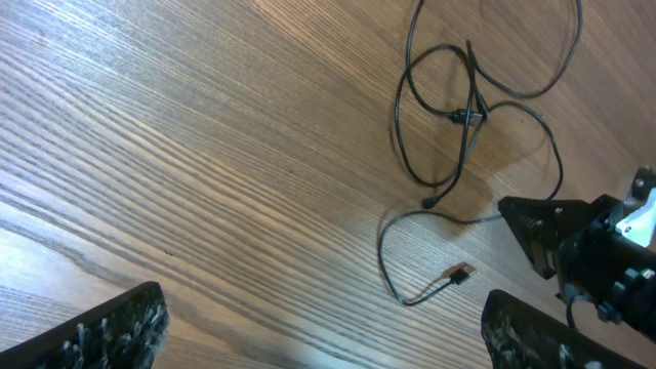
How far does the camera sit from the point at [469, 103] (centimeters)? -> around 34.9 centimeters
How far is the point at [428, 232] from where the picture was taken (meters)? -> around 0.358 meters
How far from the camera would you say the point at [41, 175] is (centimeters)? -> around 23.6 centimeters
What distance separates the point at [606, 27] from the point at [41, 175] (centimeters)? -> around 59.6 centimeters
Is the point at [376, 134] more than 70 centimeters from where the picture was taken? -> nope
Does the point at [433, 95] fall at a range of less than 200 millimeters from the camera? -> nope
